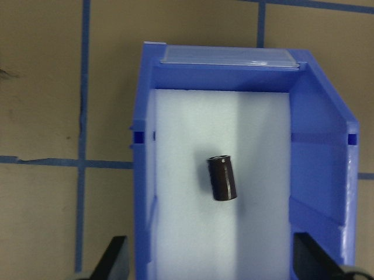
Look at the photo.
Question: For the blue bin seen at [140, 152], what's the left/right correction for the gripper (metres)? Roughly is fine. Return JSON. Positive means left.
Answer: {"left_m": 0.06}

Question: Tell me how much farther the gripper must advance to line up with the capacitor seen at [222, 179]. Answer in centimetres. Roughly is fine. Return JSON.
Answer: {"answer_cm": 17}

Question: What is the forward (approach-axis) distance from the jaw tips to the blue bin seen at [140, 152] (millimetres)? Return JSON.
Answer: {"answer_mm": 90}

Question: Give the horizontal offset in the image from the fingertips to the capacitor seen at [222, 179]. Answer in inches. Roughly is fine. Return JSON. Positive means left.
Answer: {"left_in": -1}

